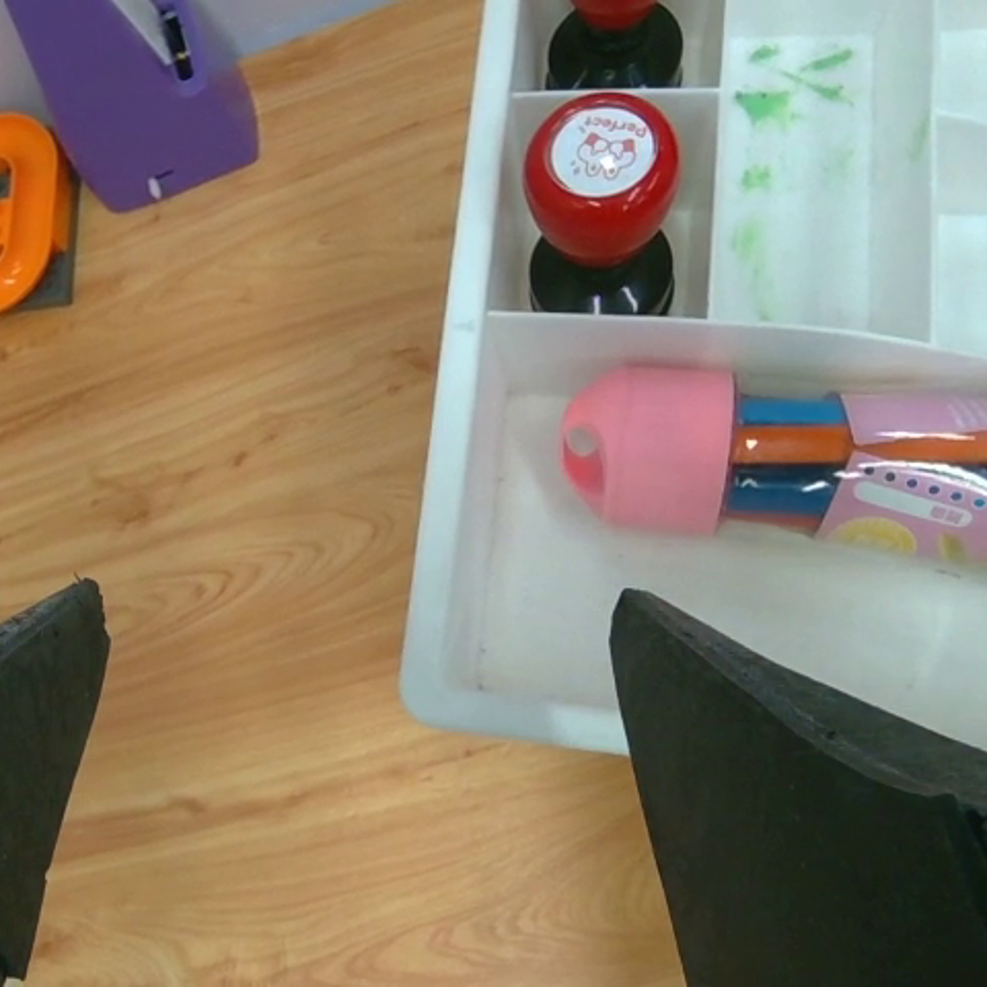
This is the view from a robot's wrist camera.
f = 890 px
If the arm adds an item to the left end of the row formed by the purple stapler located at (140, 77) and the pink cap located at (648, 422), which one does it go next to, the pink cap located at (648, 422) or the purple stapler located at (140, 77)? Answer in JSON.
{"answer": "the purple stapler"}
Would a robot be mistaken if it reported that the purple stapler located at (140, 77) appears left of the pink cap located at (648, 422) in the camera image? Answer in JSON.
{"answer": "no"}
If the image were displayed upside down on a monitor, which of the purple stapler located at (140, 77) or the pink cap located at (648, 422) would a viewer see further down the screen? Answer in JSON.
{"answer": "the purple stapler"}
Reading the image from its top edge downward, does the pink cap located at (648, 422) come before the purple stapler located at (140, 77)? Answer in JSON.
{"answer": "no"}
